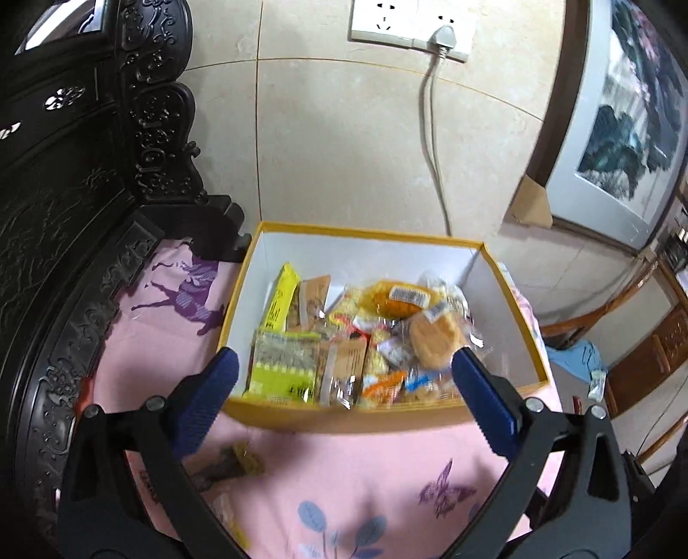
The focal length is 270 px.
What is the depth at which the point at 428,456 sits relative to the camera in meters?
0.245

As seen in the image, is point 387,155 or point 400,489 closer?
point 400,489

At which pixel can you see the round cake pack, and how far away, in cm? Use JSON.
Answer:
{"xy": [434, 340], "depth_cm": 26.1}

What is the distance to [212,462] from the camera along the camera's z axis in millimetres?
209

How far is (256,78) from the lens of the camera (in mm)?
291

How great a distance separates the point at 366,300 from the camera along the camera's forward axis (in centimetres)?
36.0

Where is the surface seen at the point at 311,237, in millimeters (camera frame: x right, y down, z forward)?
(-42, -48, 344)

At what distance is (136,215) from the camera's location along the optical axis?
33.7cm

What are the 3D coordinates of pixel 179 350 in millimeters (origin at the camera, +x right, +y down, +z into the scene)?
(-225, 105, 301)

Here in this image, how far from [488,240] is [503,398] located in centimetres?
50.5

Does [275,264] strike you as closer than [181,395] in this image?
No

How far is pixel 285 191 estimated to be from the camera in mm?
432

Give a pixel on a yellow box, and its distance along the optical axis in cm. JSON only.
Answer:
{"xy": [386, 416], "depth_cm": 18.9}

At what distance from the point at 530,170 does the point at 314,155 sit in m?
0.383

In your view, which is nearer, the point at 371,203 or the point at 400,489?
the point at 400,489

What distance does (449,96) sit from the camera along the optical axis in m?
0.305

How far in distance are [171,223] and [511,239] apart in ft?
2.181

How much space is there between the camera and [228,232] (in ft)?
1.273

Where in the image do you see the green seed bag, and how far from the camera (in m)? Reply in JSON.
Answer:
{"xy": [283, 365], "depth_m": 0.277}

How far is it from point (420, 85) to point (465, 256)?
265mm

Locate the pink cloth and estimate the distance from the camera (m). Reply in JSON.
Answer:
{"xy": [345, 473], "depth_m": 0.227}

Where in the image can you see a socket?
(409, 21)
